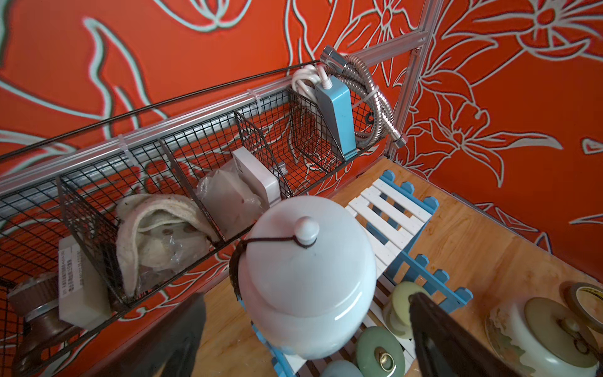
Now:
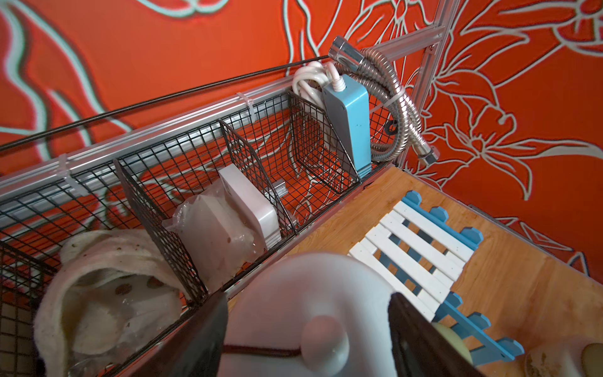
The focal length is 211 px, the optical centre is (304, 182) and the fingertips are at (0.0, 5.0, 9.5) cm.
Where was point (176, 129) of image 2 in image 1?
[201, 117]
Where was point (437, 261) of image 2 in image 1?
[403, 223]
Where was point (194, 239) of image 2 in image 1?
[214, 203]
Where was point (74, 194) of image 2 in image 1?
[129, 164]
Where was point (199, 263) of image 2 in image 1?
[219, 220]
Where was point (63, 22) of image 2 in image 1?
[128, 38]
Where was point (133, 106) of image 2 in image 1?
[171, 100]
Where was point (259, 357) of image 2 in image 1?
[270, 242]
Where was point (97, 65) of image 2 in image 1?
[147, 69]
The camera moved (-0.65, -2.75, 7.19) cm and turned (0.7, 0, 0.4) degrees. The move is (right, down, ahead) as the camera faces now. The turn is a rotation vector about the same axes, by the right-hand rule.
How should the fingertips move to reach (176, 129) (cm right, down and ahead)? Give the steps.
Same point in image 1: (201, 117)
Lens distortion: small
Without the rotation = (201, 117) rotated by (-0.7, 0, -0.4) degrees = (201, 121)
Shift in x = 201 - 176 = 25 px
Pixels from centre = 201 - 304 = -103 px
Depth = (focal length * move right - pixels from centre * move ahead) / shift = (211 * (-0.65) - (-103) * 7.19) / 25 = (-137.15 - (-740.57)) / 25 = 603.42 / 25 = 24.1 cm
Right of the camera ~ -14.7 cm
Down from the camera ~ -5.7 cm
From the fingertips = (right, down, depth) - fingertips = (-14.7, -5.7, 24.1) - (0.0, 5.0, 9.5) = (-14.7, -10.7, 14.6) cm
Between the fingers? no
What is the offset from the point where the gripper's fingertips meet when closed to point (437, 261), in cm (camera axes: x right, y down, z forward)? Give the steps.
Same point in image 1: (403, 223)
Lens distortion: small
Without the rotation = (403, 223) rotated by (-0.7, 0, -0.4) degrees = (404, 225)
Shift in y = 225 - 261 = -36 px
Pixels from centre = 225 - 182 = 43 px
Depth = (focal length * move down - pixels from centre * move ahead) / shift = (211 * (-2.75) - 43 * 7.19) / (-36) = (-580.25 - 309.17) / (-36) = -889.42 / (-36) = 24.7 cm
Right of the camera ~ 15.5 cm
Down from the camera ~ 8.7 cm
From the fingertips = (right, down, depth) - fingertips = (15.5, 8.7, 24.7) - (0.0, 5.0, 9.5) = (15.5, 3.7, 15.2) cm
Between the fingers? no
